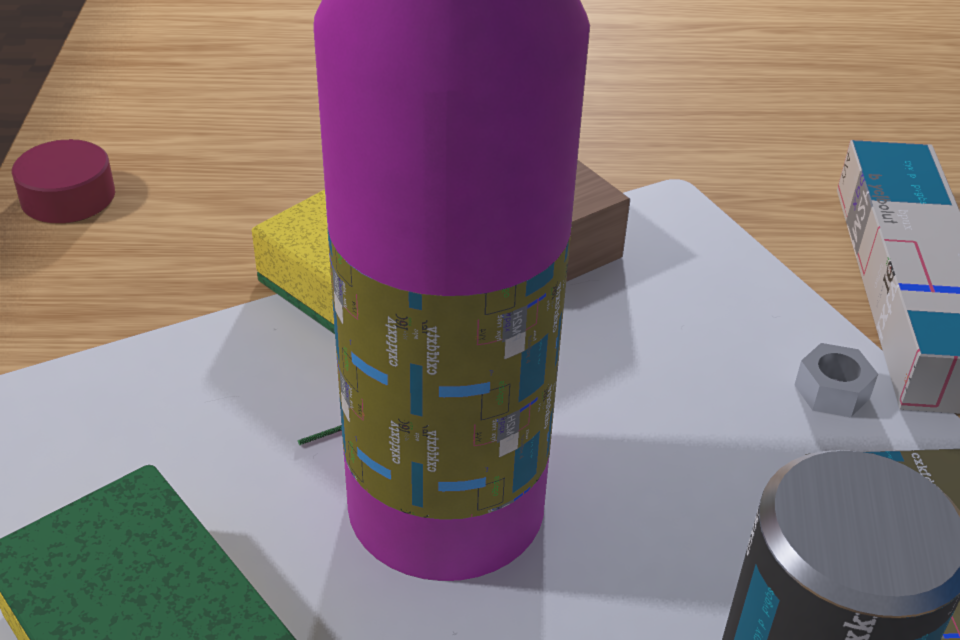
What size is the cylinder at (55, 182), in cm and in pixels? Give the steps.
Physical size ≈ 5.2 cm
Edge pixels: (17, 191), (110, 171)
Apparent size = √((110 - 17)² + (191 - 171)²) = 95 px
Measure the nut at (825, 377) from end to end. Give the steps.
Physical size ≈ 3.6 cm
Edge pixels: (797, 373), (873, 386)
Apparent size = √((873 - 797)² + (386 - 373)²) = 77 px
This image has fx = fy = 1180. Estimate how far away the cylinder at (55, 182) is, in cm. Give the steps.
Distance = focal length · physical size / apparent size = 1180 · 5.2 / 95 = 64.6 cm
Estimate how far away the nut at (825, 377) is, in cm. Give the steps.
Distance = focal length · physical size / apparent size = 1180 · 3.6 / 77 = 55.2 cm
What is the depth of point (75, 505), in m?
0.468
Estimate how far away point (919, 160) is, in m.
0.683
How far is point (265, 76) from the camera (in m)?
0.812
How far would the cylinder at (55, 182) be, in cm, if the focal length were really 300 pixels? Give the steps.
Distance = focal length · physical size / apparent size = 300 · 5.2 / 95 = 16.4 cm
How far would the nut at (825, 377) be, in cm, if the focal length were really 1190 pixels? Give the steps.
Distance = focal length · physical size / apparent size = 1190 · 3.6 / 77 = 55.6 cm
